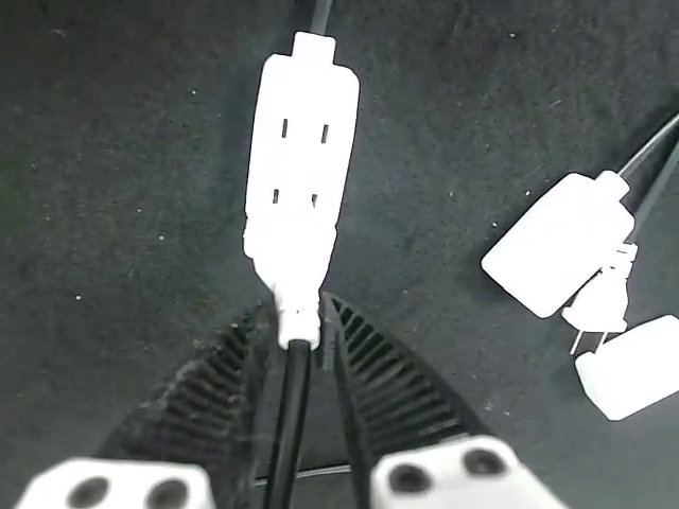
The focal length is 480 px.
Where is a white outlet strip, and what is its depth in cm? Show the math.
Pixel: (302, 159)
Edges: (247, 184), (342, 196)
Span in the image = sqrt((342 - 247)^2 + (196 - 184)^2) = 96 px
Actual span ≈ 2.9 cm
Depth = focal length * actual span / span in the image = 480 * 2.9 / 96 = 14.5 cm
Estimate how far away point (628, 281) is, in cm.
20.9
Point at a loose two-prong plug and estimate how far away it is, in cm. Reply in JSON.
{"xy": [599, 306], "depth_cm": 20.0}
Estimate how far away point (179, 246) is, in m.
0.172
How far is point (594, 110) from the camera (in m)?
0.172
